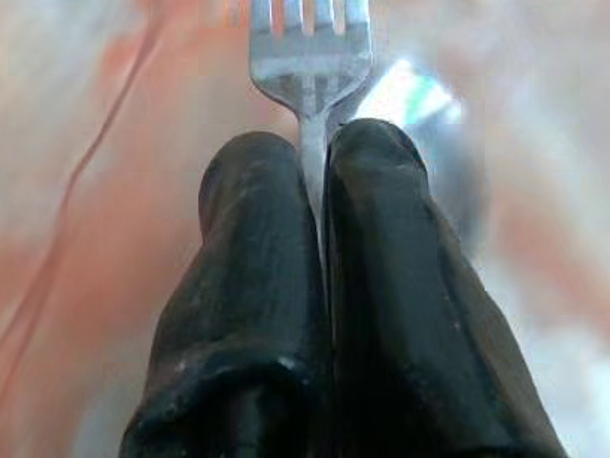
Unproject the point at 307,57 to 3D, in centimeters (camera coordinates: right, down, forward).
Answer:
(0.0, -3.3, 11.8)

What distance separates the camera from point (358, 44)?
11.7 centimetres

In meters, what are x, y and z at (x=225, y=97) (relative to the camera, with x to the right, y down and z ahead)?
(-0.021, -0.035, 0.162)

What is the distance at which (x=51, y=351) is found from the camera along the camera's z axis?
0.389 ft

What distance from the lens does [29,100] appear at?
0.525ft

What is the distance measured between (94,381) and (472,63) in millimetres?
133

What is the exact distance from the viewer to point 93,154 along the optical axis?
0.15m

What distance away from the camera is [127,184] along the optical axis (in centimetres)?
14.4

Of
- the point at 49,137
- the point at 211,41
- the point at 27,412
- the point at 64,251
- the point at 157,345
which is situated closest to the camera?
the point at 157,345

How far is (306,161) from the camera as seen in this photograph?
110 millimetres

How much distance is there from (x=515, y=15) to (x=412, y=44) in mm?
39

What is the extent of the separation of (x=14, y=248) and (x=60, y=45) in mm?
72

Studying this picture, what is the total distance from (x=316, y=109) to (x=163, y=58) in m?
0.08

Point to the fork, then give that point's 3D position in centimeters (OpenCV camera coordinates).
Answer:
(310,35), at (0.1, -3.8, 12.0)

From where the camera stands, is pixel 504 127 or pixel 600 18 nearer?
pixel 504 127

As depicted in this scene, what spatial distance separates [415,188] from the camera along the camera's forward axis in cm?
8.3

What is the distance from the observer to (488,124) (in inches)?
6.28

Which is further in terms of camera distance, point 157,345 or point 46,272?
point 46,272
